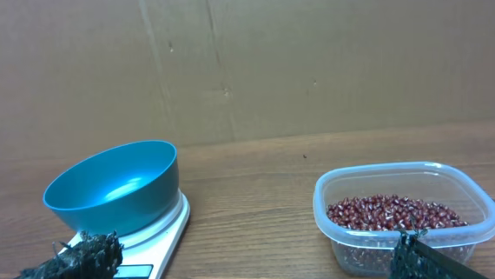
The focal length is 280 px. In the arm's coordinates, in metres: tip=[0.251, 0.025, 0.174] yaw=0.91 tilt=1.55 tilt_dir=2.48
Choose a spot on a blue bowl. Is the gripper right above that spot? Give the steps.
Blue bowl: pixel (110, 176)
Spot straight below the gripper: below the picture
Offset right in the picture ≈ -0.252 m
Offset up in the picture ≈ 0.299 m
Picture right, in the arm's axes = (cos(yaw), sin(yaw)) = (cos(0.91), sin(0.91)) = (0.614, 0.790)
Picture up, in the arm's axes = (-sin(yaw), cos(yaw)) = (-0.790, 0.614)
Move = offset right × picture right + offset up × picture up = -0.252 × (0.614, 0.790) + 0.299 × (-0.790, 0.614) = (-0.391, -0.015) m
Goal = tip + move = (0.251, 0.025) + (-0.391, -0.015) = (-0.140, 0.010) m
Distance to move = √((-0.391)² + (-0.015)²) = 0.391 m
Lined up (within 0.02 m)? 0.391 ≥ 0.02, so no
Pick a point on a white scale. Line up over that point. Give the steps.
White scale: pixel (149, 243)
Spot straight below the gripper: below the picture
Offset right in the picture ≈ -0.162 m
Offset up in the picture ≈ 0.188 m
Picture right, in the arm's axes = (cos(yaw), sin(yaw)) = (cos(0.91), sin(0.91)) = (0.614, 0.790)
Picture up, in the arm's axes = (-sin(yaw), cos(yaw)) = (-0.790, 0.614)
Move = offset right × picture right + offset up × picture up = -0.162 × (0.614, 0.790) + 0.188 × (-0.790, 0.614) = (-0.248, -0.013) m
Goal = tip + move = (0.251, 0.025) + (-0.248, -0.013) = (0.003, 0.012) m
Distance to move = √((-0.248)² + (-0.013)²) = 0.248 m
Lined up before moving (within 0.02 m)? 0.248 ≥ 0.02, so no
